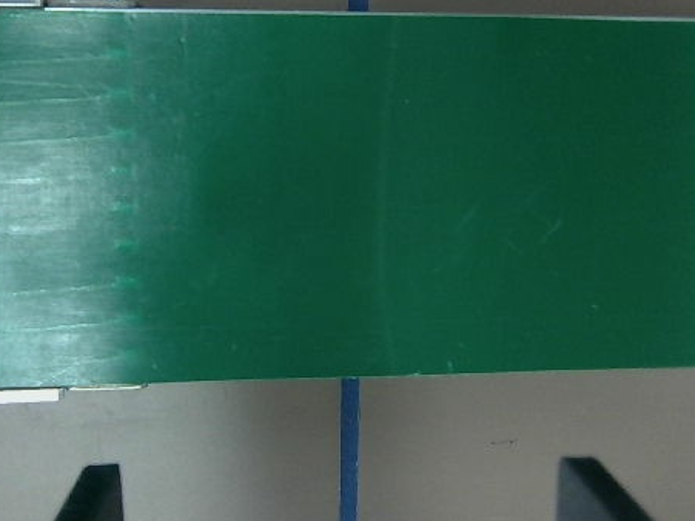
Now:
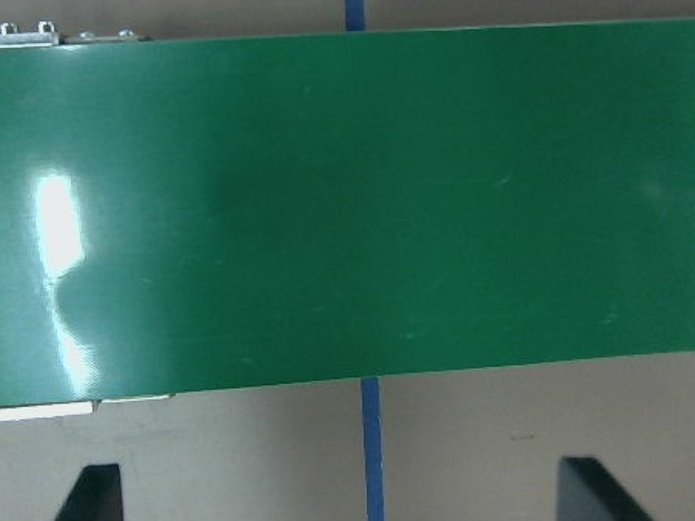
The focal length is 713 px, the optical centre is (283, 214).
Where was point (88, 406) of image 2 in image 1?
[55, 392]
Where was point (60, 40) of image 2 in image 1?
[43, 2]
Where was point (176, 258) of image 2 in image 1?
[158, 242]
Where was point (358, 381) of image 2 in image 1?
[339, 380]
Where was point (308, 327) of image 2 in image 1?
[294, 322]
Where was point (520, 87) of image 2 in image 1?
[530, 82]
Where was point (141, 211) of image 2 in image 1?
[122, 191]
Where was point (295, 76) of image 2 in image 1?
[295, 56]
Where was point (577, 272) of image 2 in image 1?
[575, 278]
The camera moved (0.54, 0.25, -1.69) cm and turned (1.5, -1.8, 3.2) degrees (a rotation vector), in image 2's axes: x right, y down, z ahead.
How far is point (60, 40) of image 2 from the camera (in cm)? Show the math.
Match in image 1: (43, 2)
Lens distortion: small
Corrected for the turn = (43, 2) rotated by (-1.5, 1.8, -3.2) degrees = (59, 37)
Parallax in y = 37 - 40 = -3 px, too small to triangulate
Depth ≈ 28.4 cm
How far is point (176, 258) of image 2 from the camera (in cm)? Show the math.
Match in image 1: (158, 242)
Lens distortion: small
Corrected for the turn = (158, 242) rotated by (-1.5, 1.8, -3.2) degrees = (183, 267)
Parallax in y = 267 - 258 = 9 px, too small to triangulate
Depth ≈ 30.1 cm
